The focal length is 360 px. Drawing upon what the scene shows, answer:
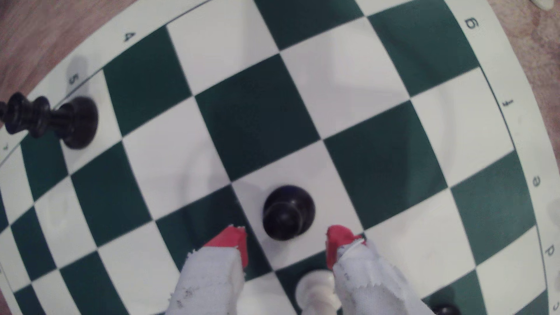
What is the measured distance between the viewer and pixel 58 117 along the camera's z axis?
0.378ft

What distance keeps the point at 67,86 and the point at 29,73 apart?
0.044 meters

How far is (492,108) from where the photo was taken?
4.91 inches

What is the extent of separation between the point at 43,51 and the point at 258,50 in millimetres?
130

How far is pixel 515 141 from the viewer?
124 millimetres

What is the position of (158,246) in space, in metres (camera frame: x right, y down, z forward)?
(-0.055, 0.033, 0.135)

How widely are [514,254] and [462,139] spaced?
5.8 centimetres

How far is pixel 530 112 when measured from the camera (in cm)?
12.3

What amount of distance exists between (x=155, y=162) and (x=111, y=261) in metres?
0.052

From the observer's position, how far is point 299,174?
13.1 cm

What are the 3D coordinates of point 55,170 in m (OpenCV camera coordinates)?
(-0.117, 0.003, 0.139)

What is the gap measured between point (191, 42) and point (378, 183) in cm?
9.2

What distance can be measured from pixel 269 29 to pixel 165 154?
0.064 metres

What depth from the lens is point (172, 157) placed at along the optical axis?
134 mm

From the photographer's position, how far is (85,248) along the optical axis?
138 millimetres

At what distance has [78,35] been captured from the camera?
0.459ft

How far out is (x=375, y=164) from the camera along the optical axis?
0.129m

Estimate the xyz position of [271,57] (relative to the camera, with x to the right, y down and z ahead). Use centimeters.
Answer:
(-0.8, -4.1, 13.1)
